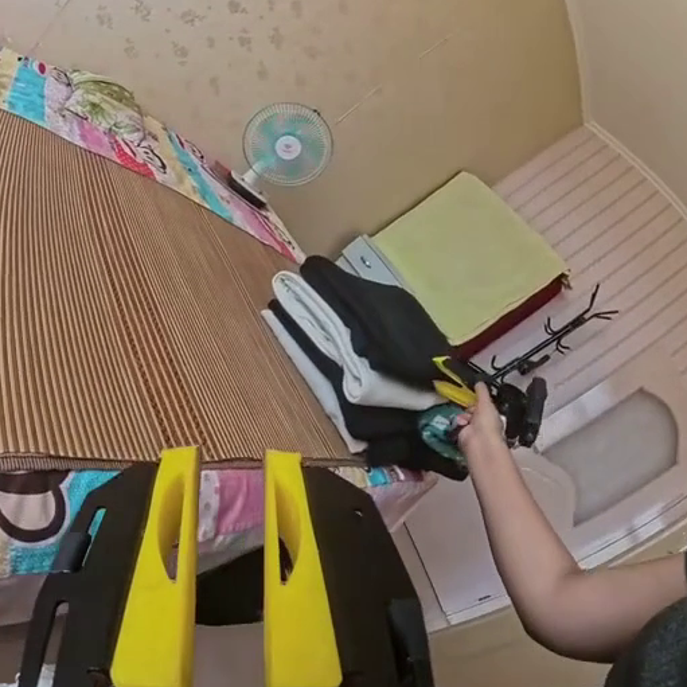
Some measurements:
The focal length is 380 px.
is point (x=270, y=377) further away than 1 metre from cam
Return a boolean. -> false
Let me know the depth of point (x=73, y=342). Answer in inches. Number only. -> 13.1
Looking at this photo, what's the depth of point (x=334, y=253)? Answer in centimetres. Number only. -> 250.0
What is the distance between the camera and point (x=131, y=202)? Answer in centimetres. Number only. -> 69.0
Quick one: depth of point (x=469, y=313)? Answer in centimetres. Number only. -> 221.2
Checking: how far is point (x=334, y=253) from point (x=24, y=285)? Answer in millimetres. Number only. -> 2253
